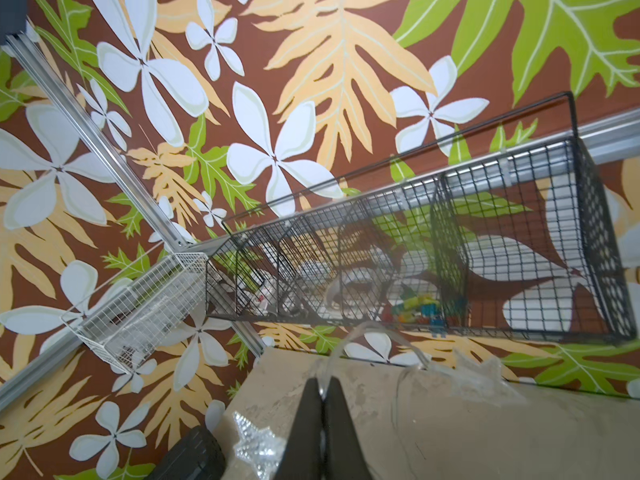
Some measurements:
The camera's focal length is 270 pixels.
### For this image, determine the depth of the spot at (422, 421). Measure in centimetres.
49.7 cm

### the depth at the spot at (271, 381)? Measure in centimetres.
77.0 cm

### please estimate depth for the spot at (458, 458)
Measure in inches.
16.9 in

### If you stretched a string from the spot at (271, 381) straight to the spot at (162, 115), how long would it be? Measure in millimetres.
671 mm

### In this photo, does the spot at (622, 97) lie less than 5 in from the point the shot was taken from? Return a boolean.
false

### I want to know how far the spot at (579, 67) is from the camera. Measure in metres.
0.237 m

